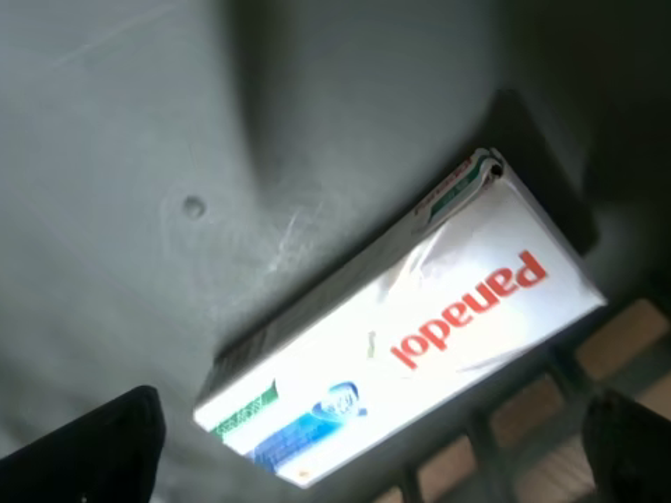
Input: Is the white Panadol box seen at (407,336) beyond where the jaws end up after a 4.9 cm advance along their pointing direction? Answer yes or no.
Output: No
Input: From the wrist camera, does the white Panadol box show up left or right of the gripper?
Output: The white Panadol box? right.
